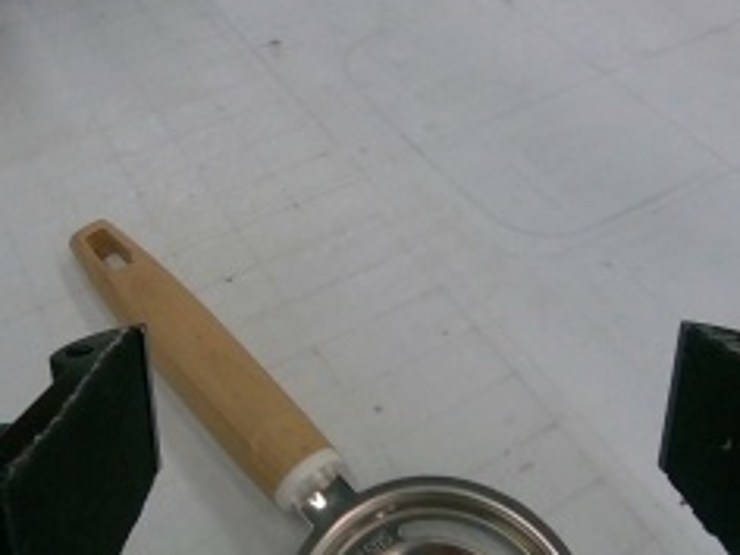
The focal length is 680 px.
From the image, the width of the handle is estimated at 22 mm.
